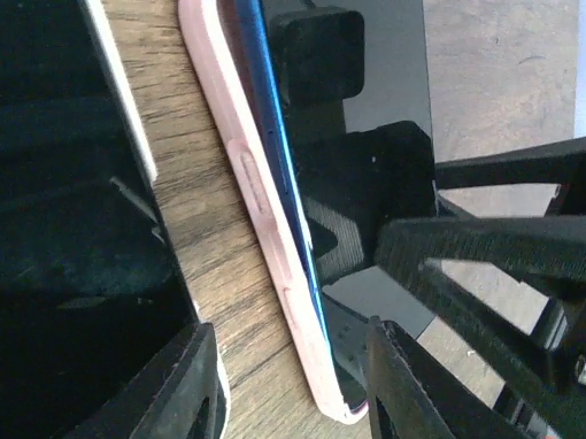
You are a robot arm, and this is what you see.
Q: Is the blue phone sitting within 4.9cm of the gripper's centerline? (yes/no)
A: No
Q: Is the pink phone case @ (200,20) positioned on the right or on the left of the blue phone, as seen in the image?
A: Left
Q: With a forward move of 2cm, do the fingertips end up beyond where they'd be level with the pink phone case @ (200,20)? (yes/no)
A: No
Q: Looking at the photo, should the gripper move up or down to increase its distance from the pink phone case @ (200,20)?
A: Down
